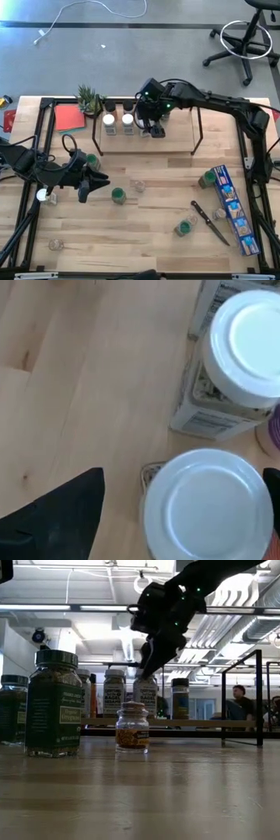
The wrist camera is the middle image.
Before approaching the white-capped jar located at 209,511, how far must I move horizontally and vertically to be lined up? 0.6 centimeters to the right, then 0.0 centimeters down
